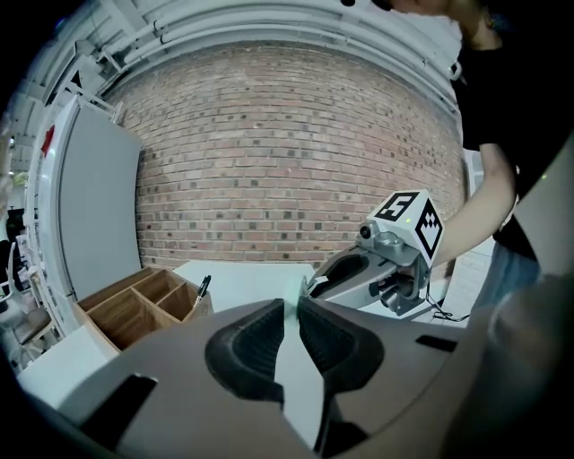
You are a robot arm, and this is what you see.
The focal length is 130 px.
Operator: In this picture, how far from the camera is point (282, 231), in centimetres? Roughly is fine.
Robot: I'd say 76 cm.
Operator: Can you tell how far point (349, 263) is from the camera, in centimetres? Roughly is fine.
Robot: Its depth is about 18 cm.
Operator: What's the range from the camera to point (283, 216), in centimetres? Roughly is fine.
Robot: Maybe 75 cm.
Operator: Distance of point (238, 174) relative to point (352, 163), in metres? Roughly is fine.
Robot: approx 0.68 m
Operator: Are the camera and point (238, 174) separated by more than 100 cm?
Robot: no
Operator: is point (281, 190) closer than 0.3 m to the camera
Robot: no
